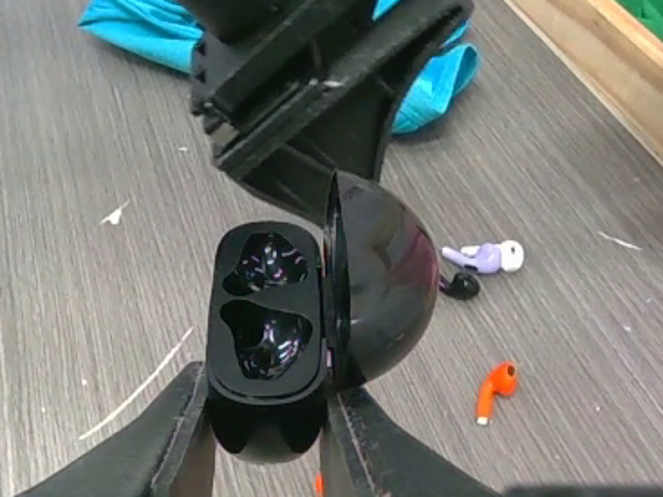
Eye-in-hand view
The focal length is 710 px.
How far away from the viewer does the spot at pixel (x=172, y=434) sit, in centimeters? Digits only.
10.0
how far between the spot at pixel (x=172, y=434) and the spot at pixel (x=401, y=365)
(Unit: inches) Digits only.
10.4
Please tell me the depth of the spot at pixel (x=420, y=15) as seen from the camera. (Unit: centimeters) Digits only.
22.7
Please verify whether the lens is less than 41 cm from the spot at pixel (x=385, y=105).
Yes.
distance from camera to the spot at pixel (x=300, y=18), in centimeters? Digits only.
22.6
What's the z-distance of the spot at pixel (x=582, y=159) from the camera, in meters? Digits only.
0.461
